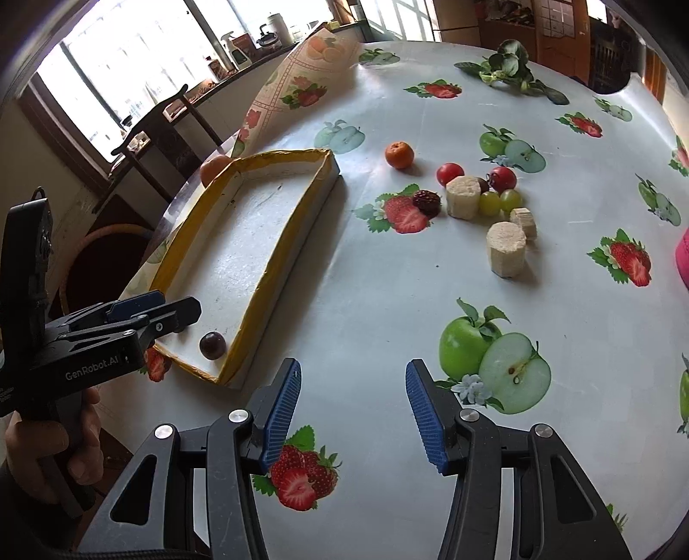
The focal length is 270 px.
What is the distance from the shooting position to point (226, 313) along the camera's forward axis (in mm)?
268

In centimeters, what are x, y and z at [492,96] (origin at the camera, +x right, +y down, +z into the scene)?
(22.9, -32.3, 29.2)

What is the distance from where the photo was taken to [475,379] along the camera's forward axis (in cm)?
16.6

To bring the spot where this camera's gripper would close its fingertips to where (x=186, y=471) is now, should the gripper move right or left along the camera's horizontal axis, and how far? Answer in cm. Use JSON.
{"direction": "left", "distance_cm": 5.5}

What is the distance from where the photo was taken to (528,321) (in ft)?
0.568

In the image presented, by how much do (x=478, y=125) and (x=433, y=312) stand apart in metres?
0.283

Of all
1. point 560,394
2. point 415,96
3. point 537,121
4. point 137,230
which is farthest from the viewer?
point 137,230

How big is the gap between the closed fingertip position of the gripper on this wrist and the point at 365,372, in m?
0.072

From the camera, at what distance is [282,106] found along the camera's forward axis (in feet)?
1.377

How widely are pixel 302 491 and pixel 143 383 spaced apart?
285mm

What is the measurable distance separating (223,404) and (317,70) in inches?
24.10

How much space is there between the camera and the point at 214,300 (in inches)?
11.22

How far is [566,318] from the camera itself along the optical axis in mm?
161

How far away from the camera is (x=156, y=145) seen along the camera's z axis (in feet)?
2.646

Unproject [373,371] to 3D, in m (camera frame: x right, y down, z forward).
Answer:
(0.016, 0.057, 0.195)

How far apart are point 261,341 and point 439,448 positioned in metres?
0.206

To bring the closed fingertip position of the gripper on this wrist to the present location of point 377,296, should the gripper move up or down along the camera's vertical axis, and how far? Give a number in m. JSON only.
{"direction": "up", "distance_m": 0.036}

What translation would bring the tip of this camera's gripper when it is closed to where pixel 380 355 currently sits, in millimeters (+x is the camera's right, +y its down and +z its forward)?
(21, 9, 71)

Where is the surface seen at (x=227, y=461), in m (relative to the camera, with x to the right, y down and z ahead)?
(-0.033, 0.044, 0.055)

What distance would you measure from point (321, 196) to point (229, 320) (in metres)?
0.173

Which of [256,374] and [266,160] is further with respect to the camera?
[266,160]

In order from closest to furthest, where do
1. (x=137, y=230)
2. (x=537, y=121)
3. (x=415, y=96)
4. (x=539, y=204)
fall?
(x=539, y=204)
(x=537, y=121)
(x=415, y=96)
(x=137, y=230)

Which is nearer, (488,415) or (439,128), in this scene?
(488,415)

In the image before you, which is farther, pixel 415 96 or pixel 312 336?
pixel 415 96

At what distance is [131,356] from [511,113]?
19.44 inches

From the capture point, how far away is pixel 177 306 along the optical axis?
0.475ft

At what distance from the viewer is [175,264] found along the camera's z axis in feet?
1.010
